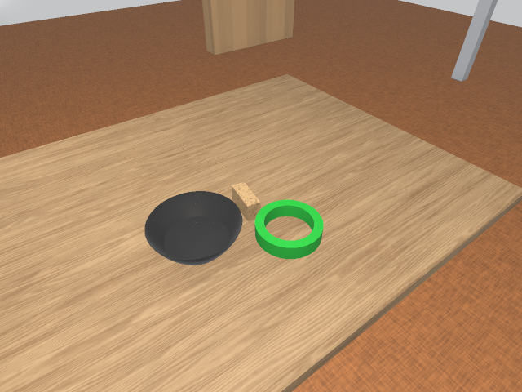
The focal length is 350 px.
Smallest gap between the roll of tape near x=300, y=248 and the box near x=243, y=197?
About 0.4cm
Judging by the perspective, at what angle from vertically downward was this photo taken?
About 50 deg
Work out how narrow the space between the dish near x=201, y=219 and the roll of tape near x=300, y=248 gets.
About 2.4cm
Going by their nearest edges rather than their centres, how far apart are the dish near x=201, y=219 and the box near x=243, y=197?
About 2.0cm
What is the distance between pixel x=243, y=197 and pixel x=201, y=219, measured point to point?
About 7.6cm
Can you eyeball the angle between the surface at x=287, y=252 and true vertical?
About 0 deg
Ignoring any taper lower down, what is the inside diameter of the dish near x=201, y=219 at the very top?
About 13.7cm
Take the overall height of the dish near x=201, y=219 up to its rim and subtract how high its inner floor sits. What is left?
About 3.6cm
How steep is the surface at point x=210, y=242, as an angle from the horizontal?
About 0 deg
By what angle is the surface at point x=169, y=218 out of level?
About 57 deg
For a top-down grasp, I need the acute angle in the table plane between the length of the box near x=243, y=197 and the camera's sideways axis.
About 62 deg
